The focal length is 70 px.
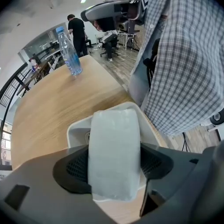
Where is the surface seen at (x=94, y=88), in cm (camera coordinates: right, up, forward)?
(-6.4, 8.6, 23.1)

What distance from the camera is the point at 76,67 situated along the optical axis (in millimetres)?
256

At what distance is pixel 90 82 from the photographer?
251 mm

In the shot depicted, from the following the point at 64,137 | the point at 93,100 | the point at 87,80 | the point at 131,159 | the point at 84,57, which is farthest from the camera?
the point at 84,57

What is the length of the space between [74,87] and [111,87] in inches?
6.16

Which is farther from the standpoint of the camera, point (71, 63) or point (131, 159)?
point (71, 63)

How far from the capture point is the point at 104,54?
5.895 feet

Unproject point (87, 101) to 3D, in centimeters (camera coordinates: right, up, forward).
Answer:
(-7.9, 3.3, 20.7)

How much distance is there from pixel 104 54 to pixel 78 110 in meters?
2.540

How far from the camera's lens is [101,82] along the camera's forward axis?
24.5 centimetres

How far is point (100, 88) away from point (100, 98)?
0.049 meters

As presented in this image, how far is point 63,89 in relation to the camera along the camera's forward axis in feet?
0.820

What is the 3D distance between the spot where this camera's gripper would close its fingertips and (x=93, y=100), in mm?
152

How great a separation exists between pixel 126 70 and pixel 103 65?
615 mm

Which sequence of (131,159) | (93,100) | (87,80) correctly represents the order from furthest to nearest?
(87,80)
(93,100)
(131,159)

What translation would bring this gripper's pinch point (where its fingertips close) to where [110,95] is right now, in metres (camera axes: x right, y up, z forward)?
(-0.021, 0.106, 0.101)

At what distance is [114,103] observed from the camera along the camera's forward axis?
0.640 ft

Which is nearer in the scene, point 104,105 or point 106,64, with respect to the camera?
point 104,105

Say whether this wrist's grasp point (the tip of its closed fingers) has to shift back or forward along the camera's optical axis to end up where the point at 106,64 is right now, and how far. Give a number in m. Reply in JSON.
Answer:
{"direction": "forward", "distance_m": 1.353}

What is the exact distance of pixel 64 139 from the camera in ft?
0.509

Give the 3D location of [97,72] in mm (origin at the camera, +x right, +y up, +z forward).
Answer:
(-71, 189, 281)

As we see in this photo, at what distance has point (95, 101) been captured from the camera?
0.205m

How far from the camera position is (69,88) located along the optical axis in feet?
0.811

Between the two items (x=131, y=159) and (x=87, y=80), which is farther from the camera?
(x=87, y=80)

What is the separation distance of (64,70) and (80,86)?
26.8cm

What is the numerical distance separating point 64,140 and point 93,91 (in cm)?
18.0
